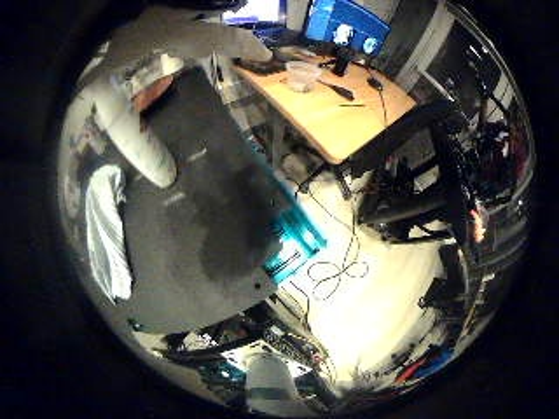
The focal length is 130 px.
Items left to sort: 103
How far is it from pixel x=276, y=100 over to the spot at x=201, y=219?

~351 millimeters

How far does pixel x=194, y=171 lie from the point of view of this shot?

~204 millimeters

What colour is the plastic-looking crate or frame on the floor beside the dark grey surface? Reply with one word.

Teal

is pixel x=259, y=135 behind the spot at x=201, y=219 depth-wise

Yes

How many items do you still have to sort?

103 items

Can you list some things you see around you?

A desk, monitors, a dark chair, a cable, a clear container and a pale cloth

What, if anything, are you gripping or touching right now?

Nothing that I can clearly see

